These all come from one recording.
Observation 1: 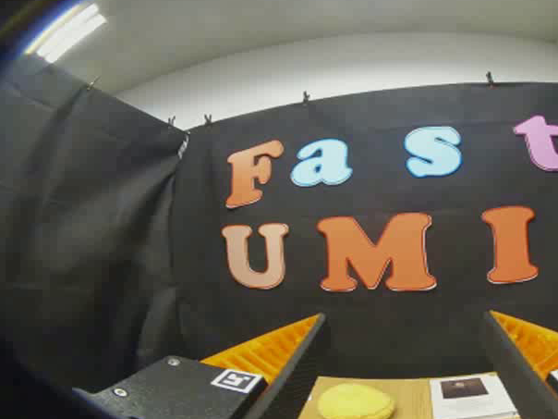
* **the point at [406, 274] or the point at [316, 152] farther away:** point at [316, 152]
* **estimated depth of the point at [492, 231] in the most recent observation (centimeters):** 71.3
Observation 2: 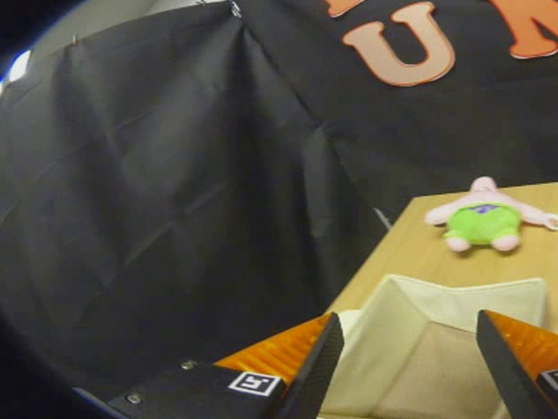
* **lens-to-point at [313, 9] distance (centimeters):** 66.3
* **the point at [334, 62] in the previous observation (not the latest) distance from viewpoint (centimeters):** 164.3
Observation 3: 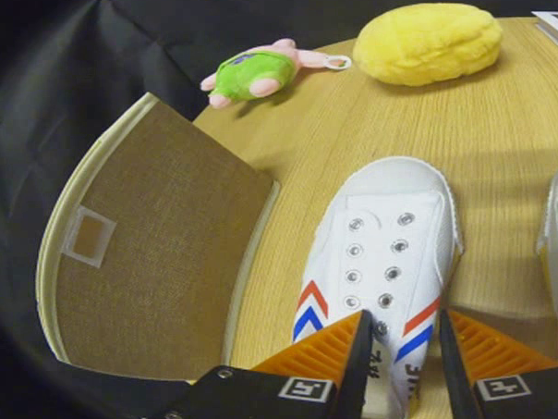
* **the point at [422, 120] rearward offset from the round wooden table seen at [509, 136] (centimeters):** 6.4
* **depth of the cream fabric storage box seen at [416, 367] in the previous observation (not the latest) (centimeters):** 33.0
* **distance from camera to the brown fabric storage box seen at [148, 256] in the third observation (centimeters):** 19.6
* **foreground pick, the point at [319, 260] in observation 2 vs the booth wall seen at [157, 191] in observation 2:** booth wall seen at [157, 191] in observation 2
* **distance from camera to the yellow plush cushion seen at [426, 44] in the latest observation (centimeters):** 19.7
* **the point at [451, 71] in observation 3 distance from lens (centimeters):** 21.7
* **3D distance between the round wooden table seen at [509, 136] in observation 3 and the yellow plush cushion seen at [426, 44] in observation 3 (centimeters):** 11.5
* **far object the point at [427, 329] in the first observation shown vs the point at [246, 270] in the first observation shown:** point at [246, 270] in the first observation shown
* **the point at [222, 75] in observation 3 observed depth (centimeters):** 41.7
